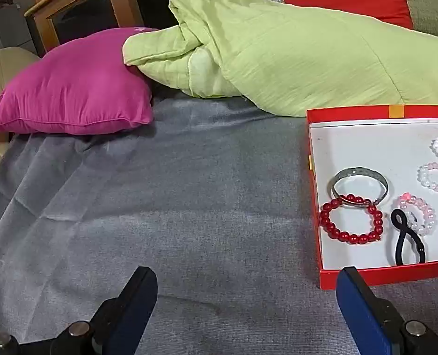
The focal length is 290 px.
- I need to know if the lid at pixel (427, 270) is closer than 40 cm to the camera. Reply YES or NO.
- YES
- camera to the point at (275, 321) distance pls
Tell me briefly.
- About 20.7 cm.
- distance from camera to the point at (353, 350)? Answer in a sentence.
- That's 16.8 cm.
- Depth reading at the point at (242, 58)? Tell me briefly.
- 41.3 cm or so.
